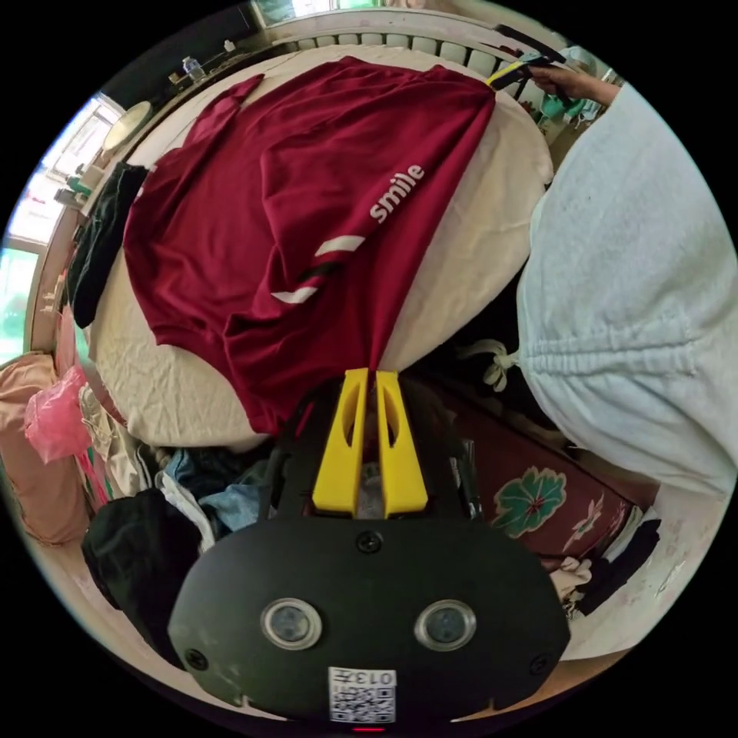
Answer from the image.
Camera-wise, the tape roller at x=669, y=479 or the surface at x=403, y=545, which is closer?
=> not in this picture
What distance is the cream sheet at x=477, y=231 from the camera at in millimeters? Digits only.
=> 169
